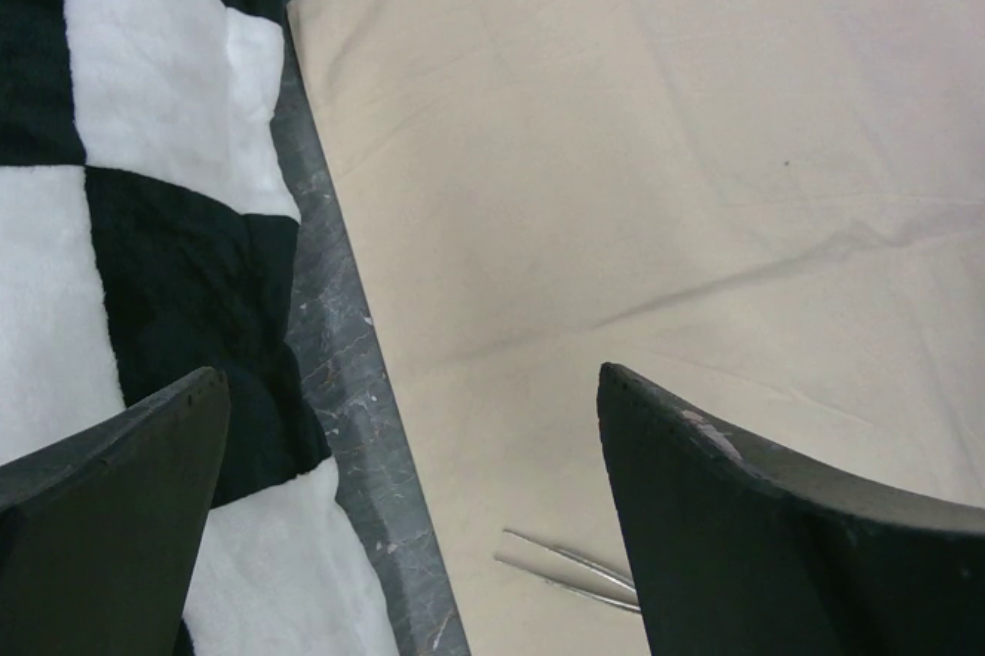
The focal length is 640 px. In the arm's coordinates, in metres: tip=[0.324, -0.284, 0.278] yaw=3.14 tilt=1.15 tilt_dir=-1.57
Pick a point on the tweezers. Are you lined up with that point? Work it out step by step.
Tweezers: at (562, 552)
Where the gripper would land if lowered vertically: (423, 442)
Error right in the picture ≈ 0.082 m
Error up in the picture ≈ -0.066 m
Picture right, in the arm's axes = (cos(yaw), sin(yaw)) = (cos(3.14), sin(3.14)) = (-1.000, 0.002)
Picture up, in the arm's axes = (-sin(yaw), cos(yaw)) = (-0.002, -1.000)
Move = error right * picture right + error up * picture up = 0.082 * (-1.000, 0.002) + (-0.066) * (-0.002, -1.000) = (-0.082, 0.066) m
Target = tip + move = (0.324, -0.284) + (-0.082, 0.066) = (0.242, -0.218) m
Distance to move = sqrt((-0.082)^2 + 0.066^2) = 0.105 m
Lined up (within 0.02 m)? 0.105 >= 0.02, so no
